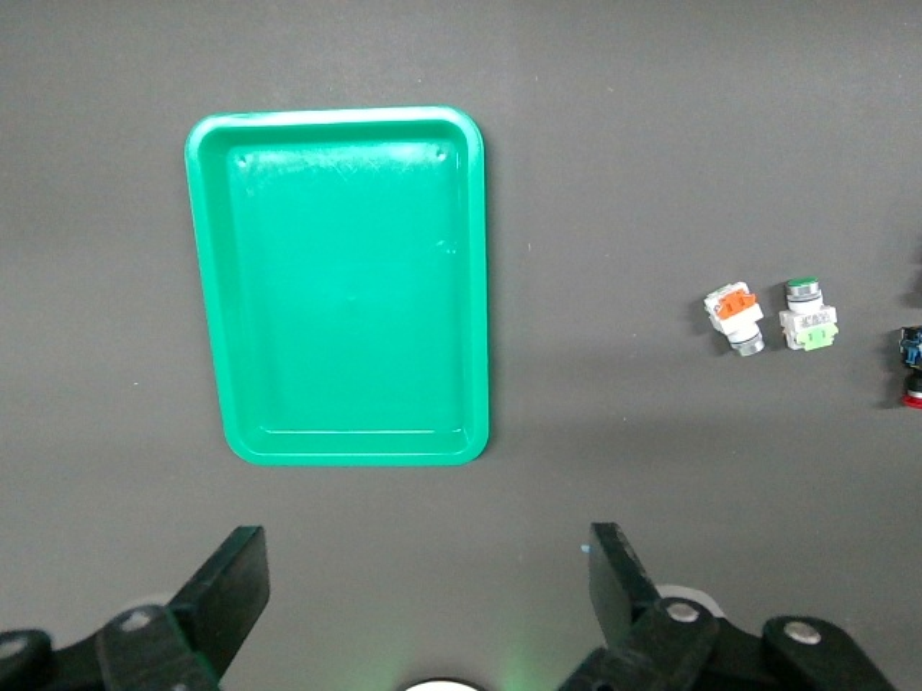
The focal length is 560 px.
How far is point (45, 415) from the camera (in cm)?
59.1
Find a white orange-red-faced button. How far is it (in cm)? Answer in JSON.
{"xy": [732, 308], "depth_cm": 49.9}
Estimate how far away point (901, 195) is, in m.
0.493
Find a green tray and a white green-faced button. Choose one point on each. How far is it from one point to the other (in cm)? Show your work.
Green tray: pixel (346, 290), depth ≈ 54.1 cm
White green-faced button: pixel (808, 317), depth ≈ 49.8 cm
Offset in the image plane ≈ 42.5 cm
Depth offset = 54.1 − 49.8 = 4.3 cm
Total distance = √(offset in the image plane² + depth offset²) = √(42.5² + 4.3²) = 42.7 cm
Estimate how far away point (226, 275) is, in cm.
52.8
